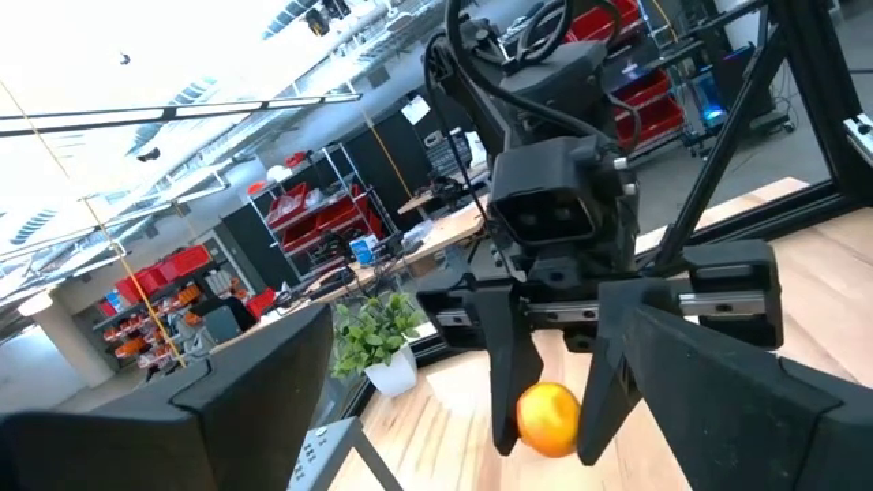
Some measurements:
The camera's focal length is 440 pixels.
(1) how far left-right is the orange fruit relative to the hand
A: 3.3 cm to the left
B: 3.3 cm to the right
Solution: B
(2) How far should I advance the hand so its fingertips are level with the orange fruit?
A: 5.0 cm
B: 2.5 cm
Solution: A
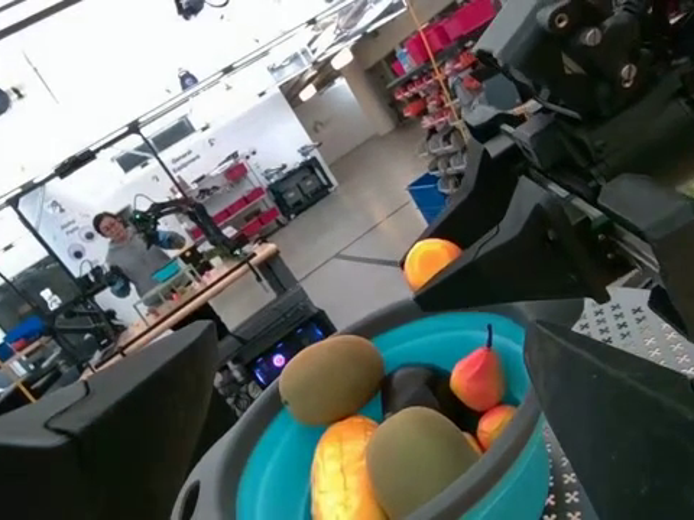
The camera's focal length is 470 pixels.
(3) how far left-right is the fruit near (333, 374) relative to the hand
Solution: 1.0 cm to the left
(4) How far should I advance the hand so its fingertips are level with the fruit near (333, 374)?
A: 15.6 cm
B: 33.1 cm
Solution: A
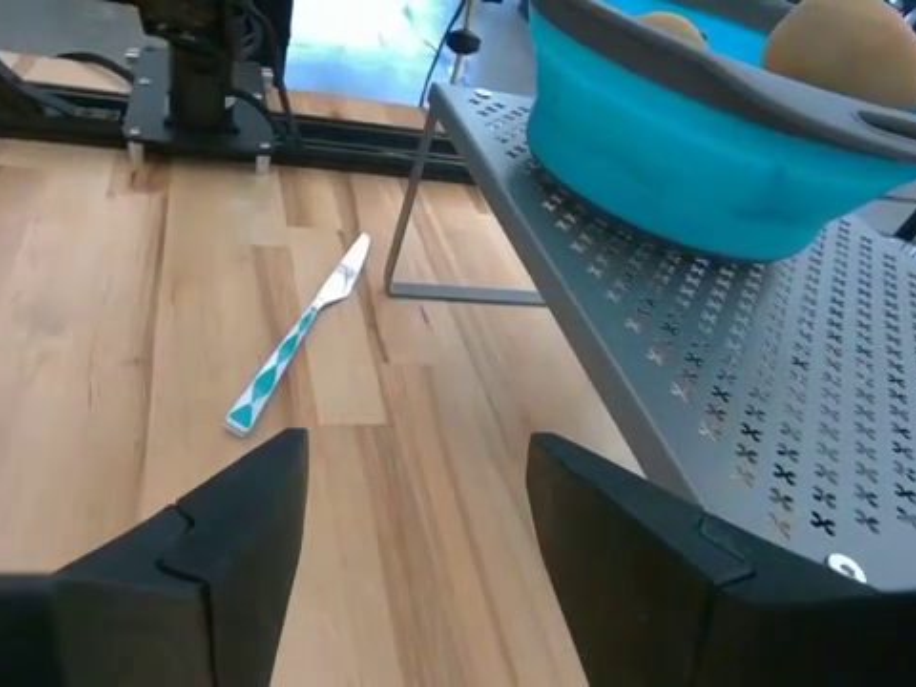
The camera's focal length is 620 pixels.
(5) how far left-right is the blue bowl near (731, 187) relative to the hand
A: 11.8 cm to the left
B: 11.8 cm to the right
Solution: B
(6) How far should I advance the hand so its fingertips are level with the blue-handled knife?
A: 11.5 cm
B: 34.0 cm
C: 19.8 cm
Solution: B
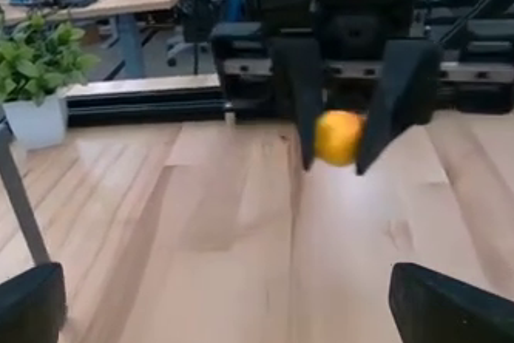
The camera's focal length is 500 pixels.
(7) how far left-right is the fruit near (341, 122) relative to the hand
A: 7.4 cm to the left
B: 7.4 cm to the right
Solution: B
(8) How far should I advance the hand so its fingertips are level with the fruit near (341, 122)?
A: 5.5 cm
B: 30.9 cm
C: 17.4 cm
D: 9.8 cm
Solution: C
